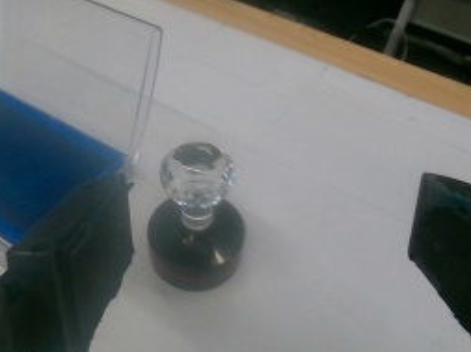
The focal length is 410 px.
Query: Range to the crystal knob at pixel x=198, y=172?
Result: 0.180 m
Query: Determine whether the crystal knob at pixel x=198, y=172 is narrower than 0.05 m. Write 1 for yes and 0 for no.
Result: 1
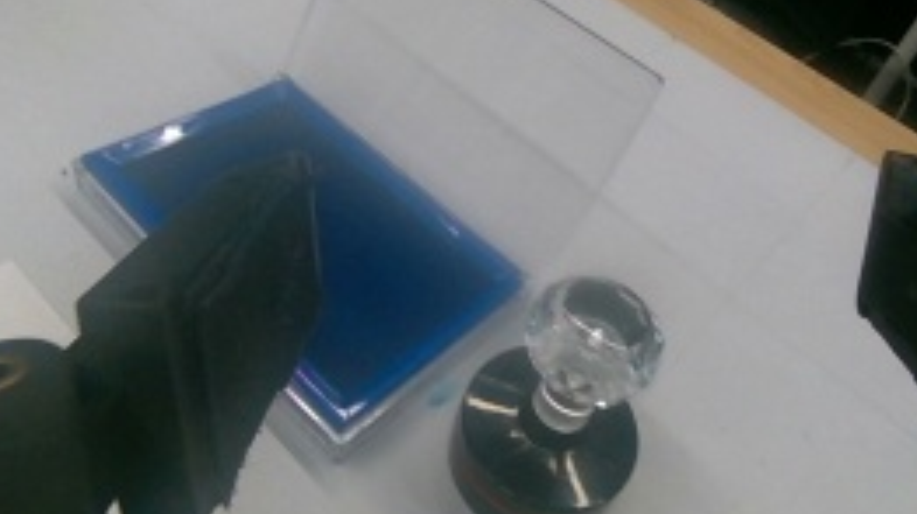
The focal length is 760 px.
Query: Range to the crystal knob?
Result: 0.181 m
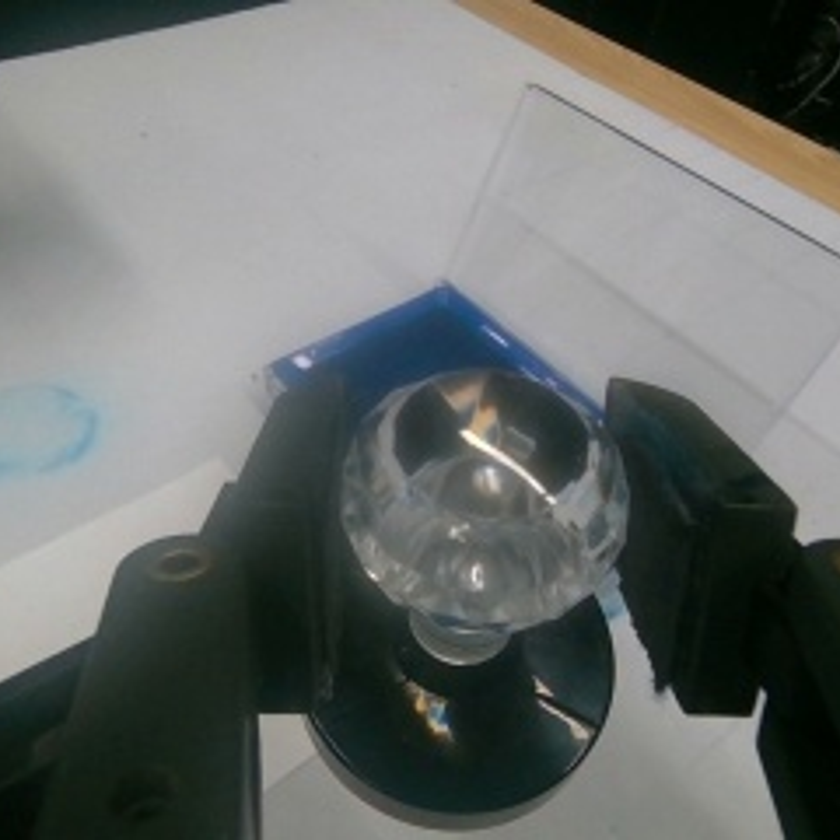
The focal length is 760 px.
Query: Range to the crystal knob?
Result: 0.083 m
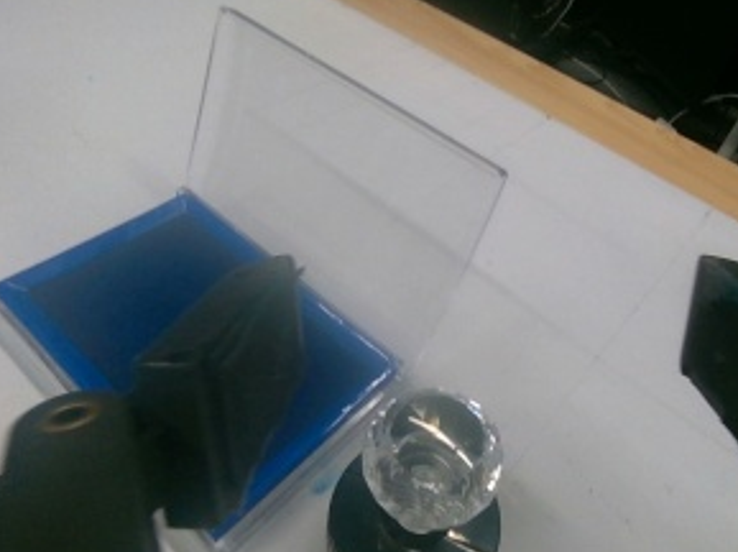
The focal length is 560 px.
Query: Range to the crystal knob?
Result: 0.129 m
